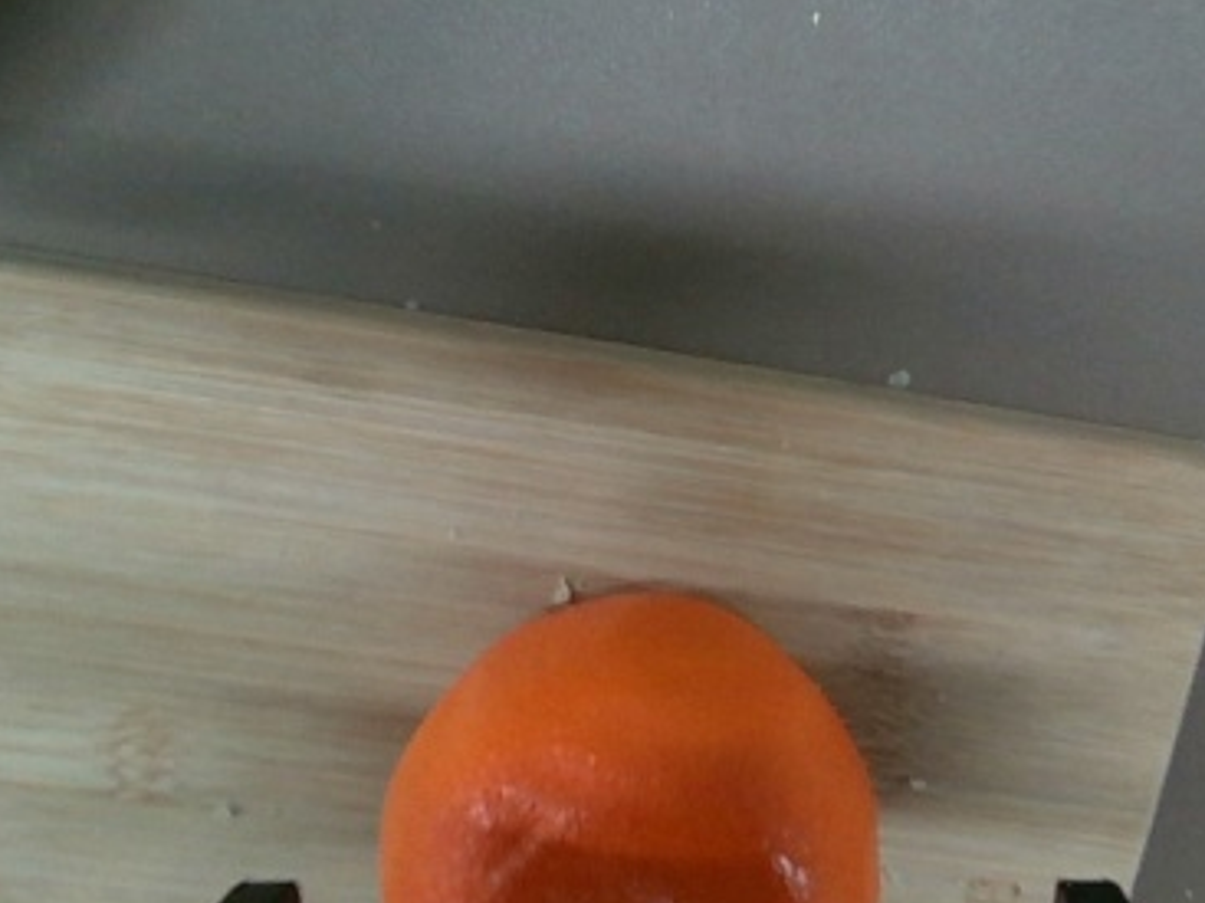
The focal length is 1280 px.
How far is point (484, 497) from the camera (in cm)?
20.9
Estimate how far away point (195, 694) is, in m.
0.216
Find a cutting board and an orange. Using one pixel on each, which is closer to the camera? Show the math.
Cutting board: pixel (165, 546), depth ≈ 20.9 cm
Orange: pixel (632, 809), depth ≈ 16.5 cm
Compare the depths: 16.5 < 20.9
Answer: orange
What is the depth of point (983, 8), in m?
0.206
